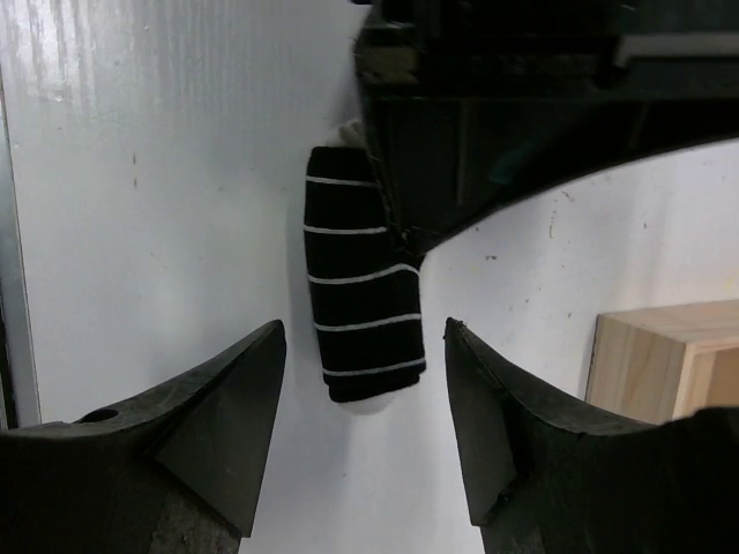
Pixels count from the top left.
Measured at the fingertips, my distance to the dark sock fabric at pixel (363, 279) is 1.7 cm.
